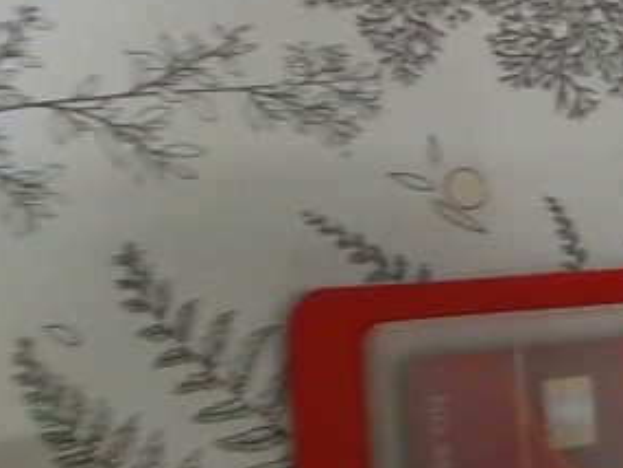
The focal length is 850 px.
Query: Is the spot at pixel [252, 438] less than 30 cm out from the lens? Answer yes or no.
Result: yes
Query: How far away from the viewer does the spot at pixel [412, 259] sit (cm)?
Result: 14.2
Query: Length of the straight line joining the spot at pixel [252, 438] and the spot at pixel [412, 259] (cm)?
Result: 3.8
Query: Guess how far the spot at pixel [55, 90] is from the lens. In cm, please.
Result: 13.6
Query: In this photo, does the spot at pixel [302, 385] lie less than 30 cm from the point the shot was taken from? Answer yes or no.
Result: yes
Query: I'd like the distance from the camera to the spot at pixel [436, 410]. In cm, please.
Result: 13.5
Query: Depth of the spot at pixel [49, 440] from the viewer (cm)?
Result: 13.0
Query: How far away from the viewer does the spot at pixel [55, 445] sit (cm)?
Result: 13.0
